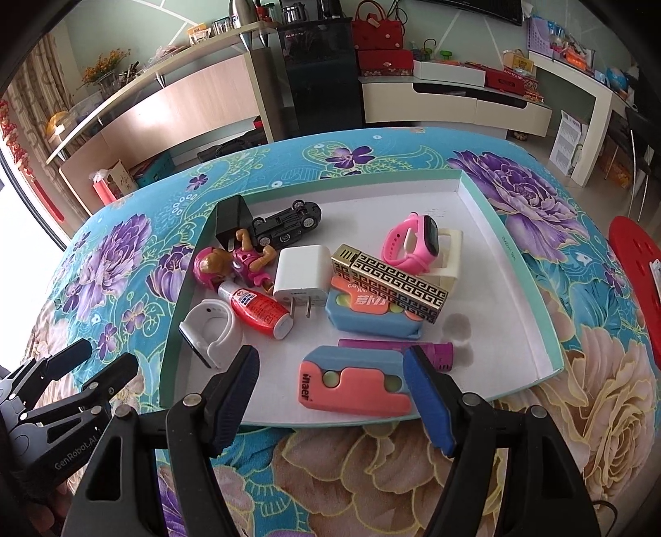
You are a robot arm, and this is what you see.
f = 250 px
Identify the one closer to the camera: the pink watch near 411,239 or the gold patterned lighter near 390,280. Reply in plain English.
The gold patterned lighter sits closer.
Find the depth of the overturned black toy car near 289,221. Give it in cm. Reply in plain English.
I'd say 23.2 cm.
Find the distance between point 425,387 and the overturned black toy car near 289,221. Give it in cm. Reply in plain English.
Close to 19.0 cm.
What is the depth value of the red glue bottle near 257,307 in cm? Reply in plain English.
I'd estimate 18.6 cm.
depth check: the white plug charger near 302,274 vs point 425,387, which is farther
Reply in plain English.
The white plug charger near 302,274, by depth.
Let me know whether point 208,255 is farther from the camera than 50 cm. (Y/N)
N.
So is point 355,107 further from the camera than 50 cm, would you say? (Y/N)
Y.
